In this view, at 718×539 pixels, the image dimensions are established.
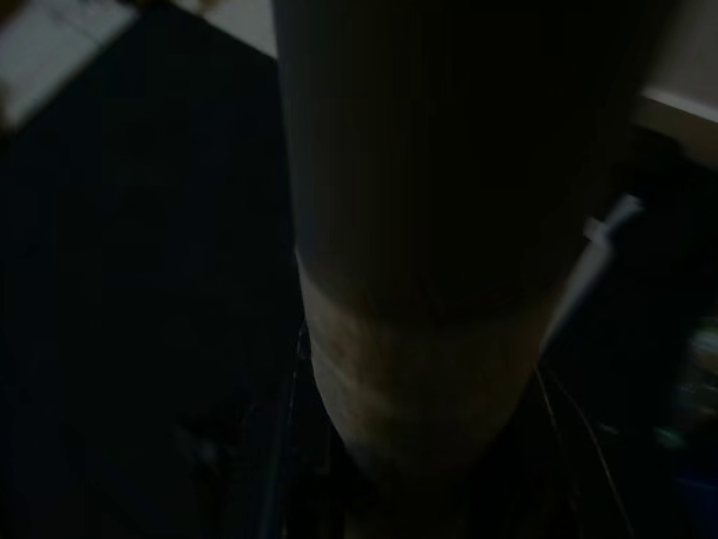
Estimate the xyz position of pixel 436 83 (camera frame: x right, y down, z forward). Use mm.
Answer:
(6, -15, 44)

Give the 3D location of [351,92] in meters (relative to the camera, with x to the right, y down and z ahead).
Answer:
(-0.001, -0.015, 0.047)

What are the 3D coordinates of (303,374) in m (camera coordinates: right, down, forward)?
(-0.007, 0.013, 0.069)

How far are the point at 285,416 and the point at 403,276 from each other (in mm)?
23

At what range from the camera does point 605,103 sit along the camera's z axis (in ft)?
0.146

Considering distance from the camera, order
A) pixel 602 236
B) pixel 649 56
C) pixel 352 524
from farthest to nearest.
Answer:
1. pixel 602 236
2. pixel 352 524
3. pixel 649 56

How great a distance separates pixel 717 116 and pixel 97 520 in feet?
3.371

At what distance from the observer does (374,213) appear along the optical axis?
53 mm

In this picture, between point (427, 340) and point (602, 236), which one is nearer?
point (427, 340)

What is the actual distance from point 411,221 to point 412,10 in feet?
0.062

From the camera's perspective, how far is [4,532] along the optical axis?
85.3cm

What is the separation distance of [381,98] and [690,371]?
2.352 feet

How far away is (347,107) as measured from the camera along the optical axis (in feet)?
0.157

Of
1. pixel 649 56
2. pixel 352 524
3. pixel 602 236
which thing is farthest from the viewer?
pixel 602 236

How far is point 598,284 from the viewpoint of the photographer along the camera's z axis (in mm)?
725

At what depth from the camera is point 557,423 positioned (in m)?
0.067

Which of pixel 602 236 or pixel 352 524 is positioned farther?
pixel 602 236

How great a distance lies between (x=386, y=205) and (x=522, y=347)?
2.1cm

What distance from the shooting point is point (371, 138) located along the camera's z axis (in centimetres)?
4.8

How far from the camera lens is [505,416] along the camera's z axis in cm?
6.4

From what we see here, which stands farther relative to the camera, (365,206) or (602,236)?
(602,236)

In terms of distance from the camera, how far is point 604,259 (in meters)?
0.737
